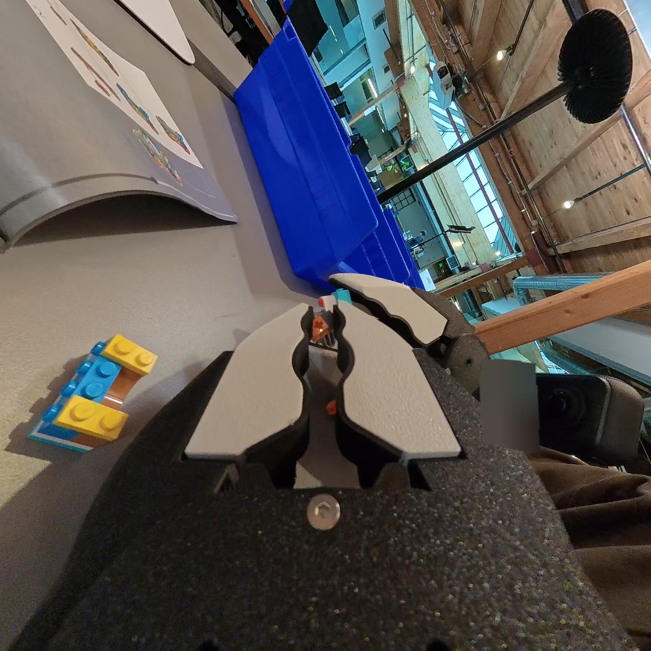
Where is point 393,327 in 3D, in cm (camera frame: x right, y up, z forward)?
(4.7, -0.1, 19.0)

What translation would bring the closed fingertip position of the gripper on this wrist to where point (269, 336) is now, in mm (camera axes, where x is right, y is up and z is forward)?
(-20, -14, -42)

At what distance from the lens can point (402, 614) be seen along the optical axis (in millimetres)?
39

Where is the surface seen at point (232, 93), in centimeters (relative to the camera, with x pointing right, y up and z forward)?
(-12.2, 30.3, 35.6)

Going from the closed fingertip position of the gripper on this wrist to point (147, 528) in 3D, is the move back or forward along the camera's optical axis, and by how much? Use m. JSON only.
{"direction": "back", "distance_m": 0.093}

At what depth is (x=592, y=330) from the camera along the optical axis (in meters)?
3.84

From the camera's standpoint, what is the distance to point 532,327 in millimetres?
1541

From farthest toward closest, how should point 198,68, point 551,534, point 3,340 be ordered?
1. point 198,68
2. point 3,340
3. point 551,534

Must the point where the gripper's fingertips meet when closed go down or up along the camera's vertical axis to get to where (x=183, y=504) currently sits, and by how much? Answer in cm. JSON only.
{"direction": "down", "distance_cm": 4.5}

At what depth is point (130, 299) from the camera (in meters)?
0.13

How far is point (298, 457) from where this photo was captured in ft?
0.26

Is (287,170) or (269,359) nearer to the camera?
(269,359)

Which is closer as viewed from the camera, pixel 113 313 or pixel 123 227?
pixel 113 313

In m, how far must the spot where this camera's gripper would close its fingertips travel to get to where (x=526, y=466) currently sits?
0.10

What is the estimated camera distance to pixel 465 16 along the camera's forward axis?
4.43 meters

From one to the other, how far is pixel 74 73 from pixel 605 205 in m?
5.34

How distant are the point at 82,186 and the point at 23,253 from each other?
0.04 metres

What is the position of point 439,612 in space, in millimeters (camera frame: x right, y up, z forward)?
(16, -41, 39)

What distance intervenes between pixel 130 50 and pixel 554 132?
18.065 feet

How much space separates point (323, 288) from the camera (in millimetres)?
365

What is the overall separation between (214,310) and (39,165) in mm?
97

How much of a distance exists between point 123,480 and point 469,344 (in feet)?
0.69

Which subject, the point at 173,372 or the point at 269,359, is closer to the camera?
the point at 269,359

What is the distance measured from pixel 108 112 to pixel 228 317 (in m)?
0.11

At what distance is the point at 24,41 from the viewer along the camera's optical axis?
0.301 feet

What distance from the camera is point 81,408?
7.9 cm

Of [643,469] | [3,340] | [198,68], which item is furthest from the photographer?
[643,469]
